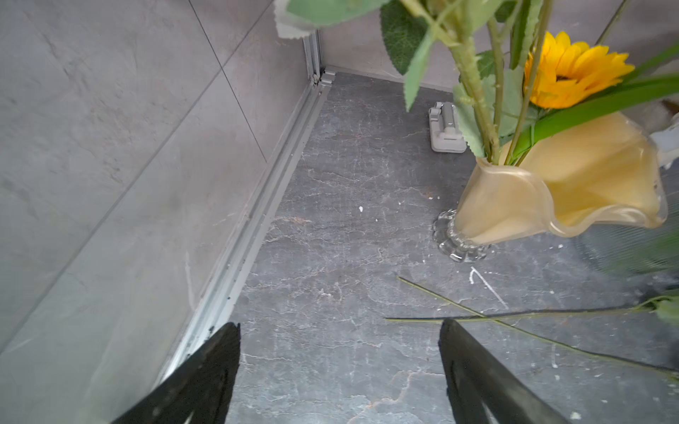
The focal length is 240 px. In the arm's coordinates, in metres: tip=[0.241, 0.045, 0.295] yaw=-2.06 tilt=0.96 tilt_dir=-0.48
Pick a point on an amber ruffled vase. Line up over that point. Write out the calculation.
Amber ruffled vase: pixel (573, 190)
Where the gripper would land: (341, 338)
Offset right in the image ≈ 0.235 m
Offset up in the image ≈ 0.123 m
Image right, in the arm's axes = (cos(yaw), sin(yaw)) = (cos(-2.06), sin(-2.06)) = (-0.470, -0.883)
Image up, in the arm's axes = (-sin(yaw), cos(yaw)) = (0.883, -0.470)
Move = offset right × image right + offset up × image up = 0.235 × (-0.470, -0.883) + 0.123 × (0.883, -0.470) = (-0.002, -0.265) m
Target = tip + move = (0.241, 0.045) + (-0.002, -0.265) = (0.239, -0.220) m
Length of the move = √((-0.002)² + (-0.265)²) = 0.265 m
Lined up before moving (within 0.02 m)? 0.265 ≥ 0.02, so no
